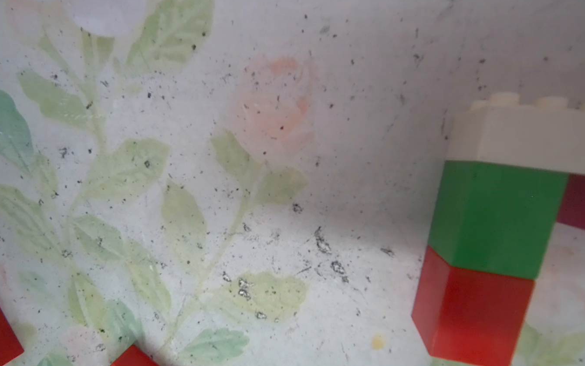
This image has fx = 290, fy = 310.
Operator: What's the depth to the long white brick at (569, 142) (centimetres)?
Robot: 10.5
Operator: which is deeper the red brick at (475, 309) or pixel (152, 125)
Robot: pixel (152, 125)
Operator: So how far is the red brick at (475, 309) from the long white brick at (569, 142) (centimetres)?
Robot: 6.5
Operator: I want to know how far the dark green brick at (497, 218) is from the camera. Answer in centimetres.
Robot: 11.1
